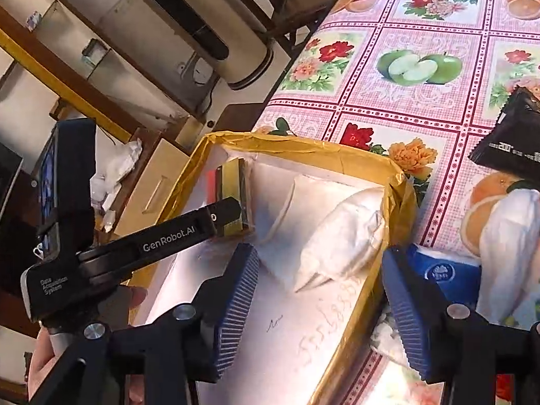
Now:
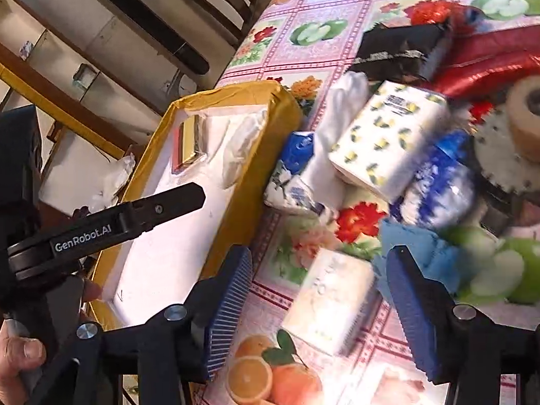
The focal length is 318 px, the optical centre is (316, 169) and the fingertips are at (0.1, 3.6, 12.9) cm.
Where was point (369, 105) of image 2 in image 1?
out of view
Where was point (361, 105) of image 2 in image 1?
[534, 248]
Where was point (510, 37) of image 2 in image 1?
out of view
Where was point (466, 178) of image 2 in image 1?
out of view
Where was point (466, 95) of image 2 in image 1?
out of view
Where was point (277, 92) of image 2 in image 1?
[397, 185]
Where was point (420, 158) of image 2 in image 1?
out of view
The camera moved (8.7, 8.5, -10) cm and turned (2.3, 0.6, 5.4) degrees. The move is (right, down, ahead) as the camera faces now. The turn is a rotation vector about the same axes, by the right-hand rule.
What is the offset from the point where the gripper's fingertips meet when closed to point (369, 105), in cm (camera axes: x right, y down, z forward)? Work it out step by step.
Match in image 1: out of view, so can't triangulate
Depth by eye ≈ 21.7 cm
Right of the camera = (x − centre x) × depth ÷ focal length = (369 − 316) × 21.7 ÷ 318 = 3.6 cm
Down from the camera = (y − centre y) × depth ÷ focal length = (105 − 169) × 21.7 ÷ 318 = -4.4 cm
Offset = (right, down, depth) − fingertips = (3.6, -4.4, 21.7) − (0.1, 3.6, 12.9) = (3.5, -8.0, 8.8) cm
Between the fingers? no
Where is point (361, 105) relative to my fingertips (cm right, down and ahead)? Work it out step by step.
Match in image 1: (534, 248)
Lens distortion: too large to triangulate
Depth by eye ≈ 23.9 cm
Right of the camera = (x − centre x) × depth ÷ focal length = (361 − 316) × 23.9 ÷ 318 = 3.4 cm
Down from the camera = (y − centre y) × depth ÷ focal length = (105 − 169) × 23.9 ÷ 318 = -4.8 cm
Offset = (right, down, depth) − fingertips = (3.4, -4.8, 23.9) − (0.1, 3.6, 12.9) = (3.3, -8.4, 11.0) cm
Between the fingers? no
